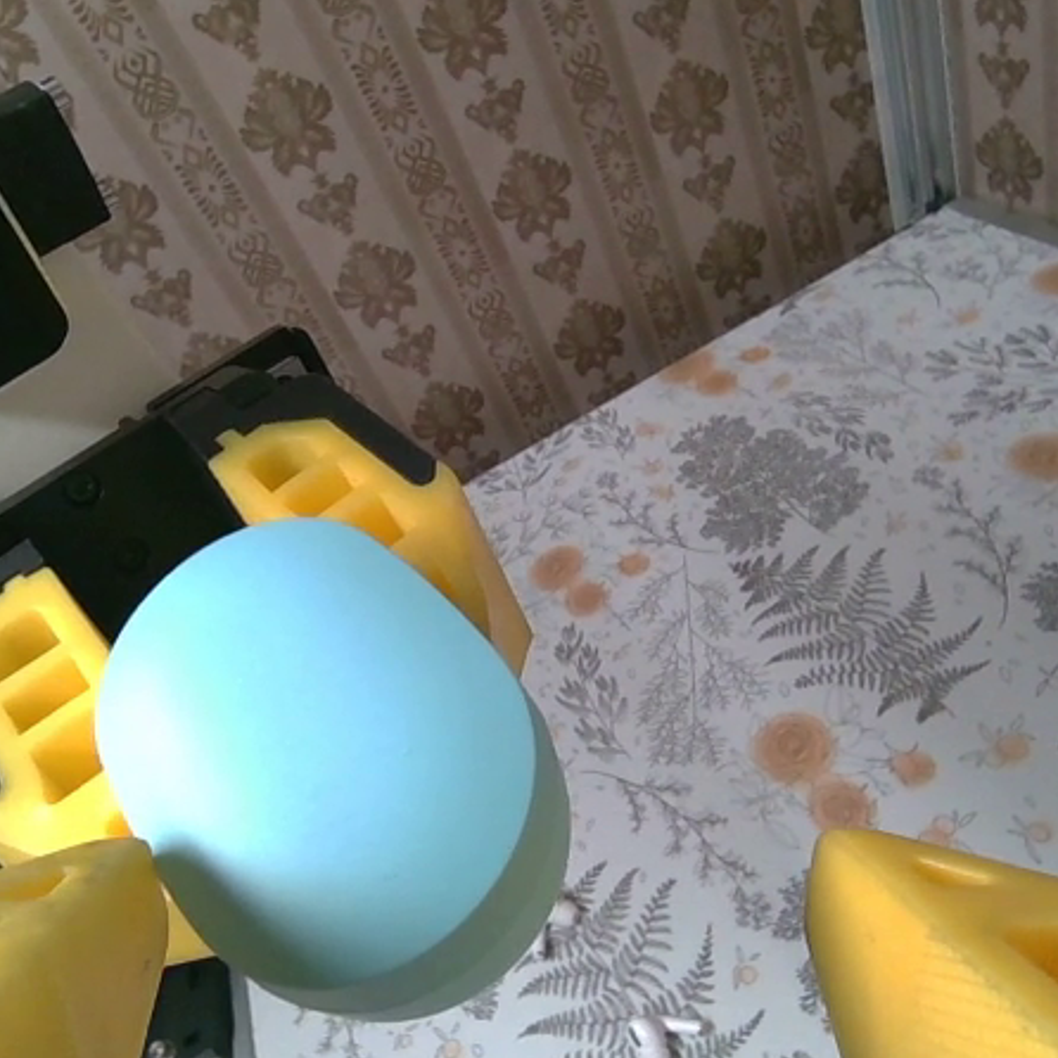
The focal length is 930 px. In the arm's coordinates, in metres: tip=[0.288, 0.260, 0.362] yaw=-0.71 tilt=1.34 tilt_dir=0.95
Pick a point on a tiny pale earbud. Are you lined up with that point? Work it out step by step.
Tiny pale earbud: at (663, 1042)
Where the gripper would land if lowered vertically: (488, 878)
Offset right in the picture: about -0.053 m, after correcting for the viewing angle (in raw pixels, the point is right of the landing spot)
Offset up in the picture: about 0.113 m, after correcting for the viewing angle (in raw pixels, the point is below the landing spot)
Picture right, in the arm's axes = (cos(yaw), sin(yaw)) = (cos(-0.71), sin(-0.71)) = (0.758, -0.652)
Picture up, in the arm's axes = (-sin(yaw), cos(yaw)) = (0.652, 0.758)
Move = offset right * picture right + offset up * picture up = -0.053 * (0.758, -0.652) + 0.113 * (0.652, 0.758) = (0.034, 0.120) m
Goal = tip + move = (0.288, 0.260) + (0.034, 0.120) = (0.322, 0.380) m
Length of the move = sqrt(0.034^2 + 0.120^2) = 0.125 m
Lined up (within 0.02 m)? 0.125 >= 0.02, so no
